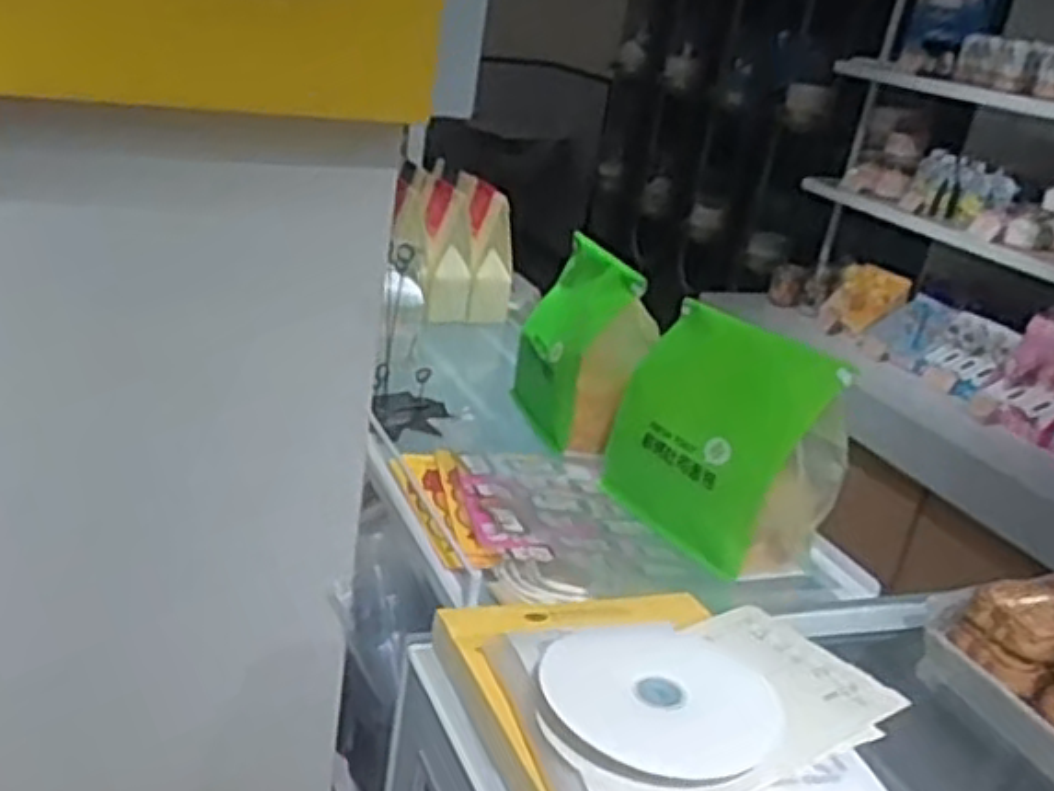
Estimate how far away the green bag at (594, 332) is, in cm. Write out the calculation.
Edge pixels: (625, 264), (540, 438)
True span ≈ 22.2 cm
Span in pixels = sqrt((625 - 540)^2 + (438 - 264)^2) = 194 px
Focal length ≈ 1070 px
Depth = focal length * true span / span in pixels = 1070 * 22.2 / 194 = 122.4 cm
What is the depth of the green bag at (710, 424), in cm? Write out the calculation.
Edge pixels: (793, 338), (687, 555)
True span ≈ 22.7 cm
Span in pixels = sqrt((793 - 687)^2 + (555 - 338)^2) = 242 px
Depth = focal length * true span / span in pixels = 1070 * 22.7 / 242 = 100.4 cm
